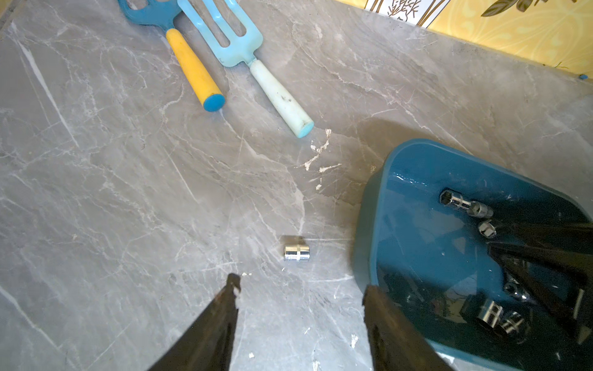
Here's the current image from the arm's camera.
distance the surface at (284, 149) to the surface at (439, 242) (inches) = 8
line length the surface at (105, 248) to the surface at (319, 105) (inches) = 10
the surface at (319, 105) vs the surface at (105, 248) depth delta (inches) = 3
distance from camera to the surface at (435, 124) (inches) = 12
